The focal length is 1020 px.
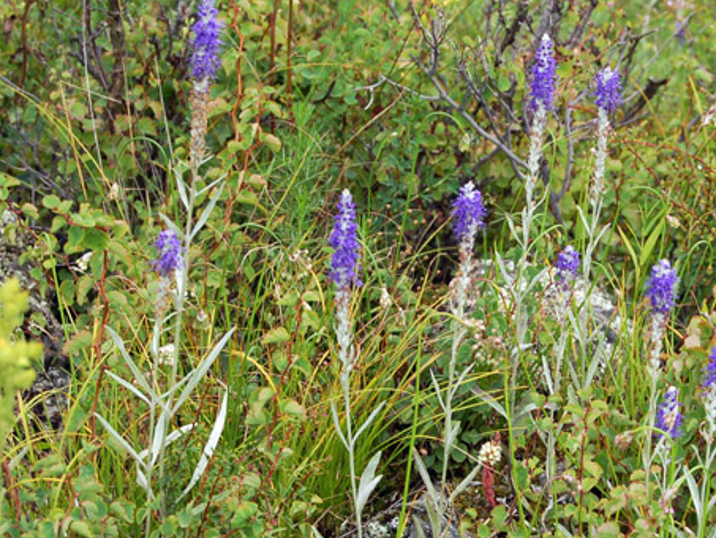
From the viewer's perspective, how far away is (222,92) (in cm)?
347

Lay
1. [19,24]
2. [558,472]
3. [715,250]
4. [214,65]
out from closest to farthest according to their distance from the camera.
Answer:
[214,65]
[558,472]
[715,250]
[19,24]

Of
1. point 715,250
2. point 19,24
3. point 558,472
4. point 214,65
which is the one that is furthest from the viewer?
point 19,24

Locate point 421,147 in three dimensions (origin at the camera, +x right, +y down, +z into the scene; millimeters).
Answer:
(225, -426, 3603)

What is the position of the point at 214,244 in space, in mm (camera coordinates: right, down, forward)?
(-427, -72, 3069)

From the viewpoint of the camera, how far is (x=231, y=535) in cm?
227

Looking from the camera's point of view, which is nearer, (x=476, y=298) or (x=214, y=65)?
(x=214, y=65)

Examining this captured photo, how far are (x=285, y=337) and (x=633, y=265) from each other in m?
1.72

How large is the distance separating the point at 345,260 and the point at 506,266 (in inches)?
37.7

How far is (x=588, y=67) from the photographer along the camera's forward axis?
11.9 feet

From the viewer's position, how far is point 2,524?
2001 millimetres

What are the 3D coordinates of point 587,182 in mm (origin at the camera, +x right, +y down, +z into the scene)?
(712, -268, 3128)

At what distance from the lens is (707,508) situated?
2.28 meters

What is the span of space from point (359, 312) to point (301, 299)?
60cm

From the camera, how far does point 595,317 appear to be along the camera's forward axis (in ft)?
10.6

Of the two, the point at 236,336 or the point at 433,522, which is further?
the point at 236,336

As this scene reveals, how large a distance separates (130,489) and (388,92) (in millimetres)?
1759

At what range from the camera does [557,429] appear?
246 cm

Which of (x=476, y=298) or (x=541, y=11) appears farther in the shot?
(x=541, y=11)

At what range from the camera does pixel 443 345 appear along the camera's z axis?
300 centimetres

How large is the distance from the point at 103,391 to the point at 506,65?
1749mm

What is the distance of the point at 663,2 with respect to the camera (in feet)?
19.2

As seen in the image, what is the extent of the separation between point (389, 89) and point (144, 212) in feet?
3.19
